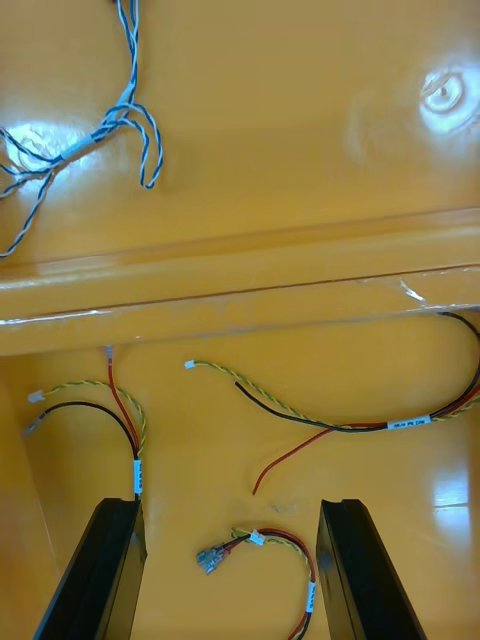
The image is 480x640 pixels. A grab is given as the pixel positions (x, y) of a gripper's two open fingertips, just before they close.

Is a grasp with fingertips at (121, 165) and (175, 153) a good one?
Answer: Yes

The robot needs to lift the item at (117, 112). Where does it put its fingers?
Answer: [[123, 158], [155, 108]]

